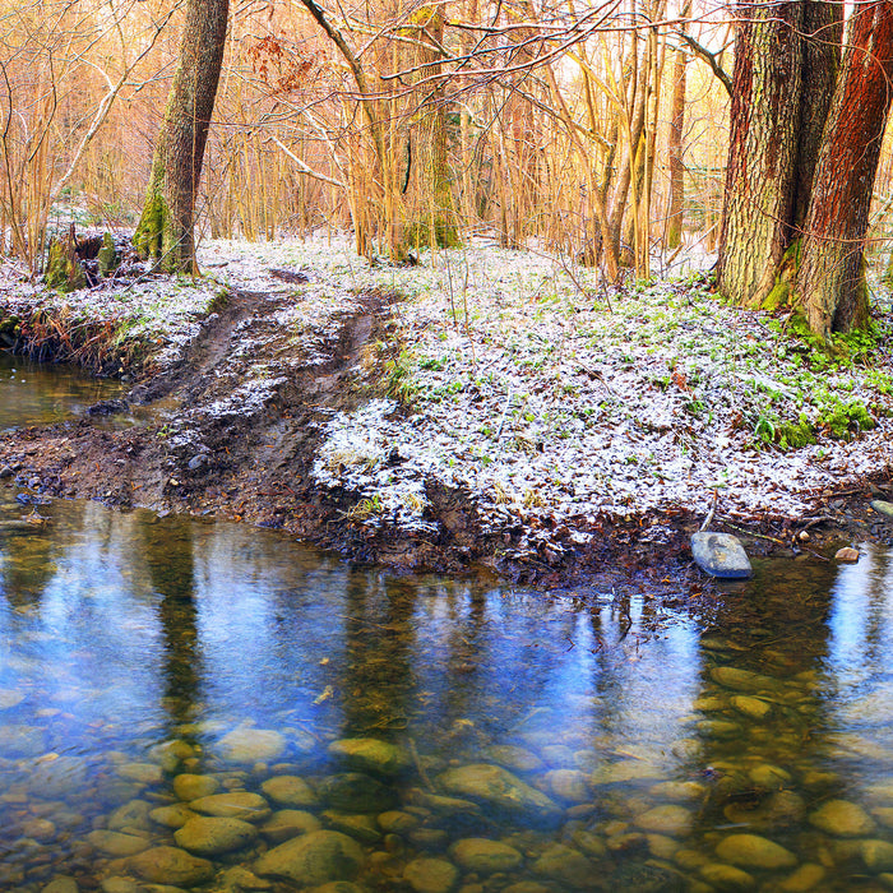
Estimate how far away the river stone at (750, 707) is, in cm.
328.7
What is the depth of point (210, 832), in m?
2.480
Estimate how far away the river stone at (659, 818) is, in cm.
260.0
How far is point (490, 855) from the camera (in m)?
2.438
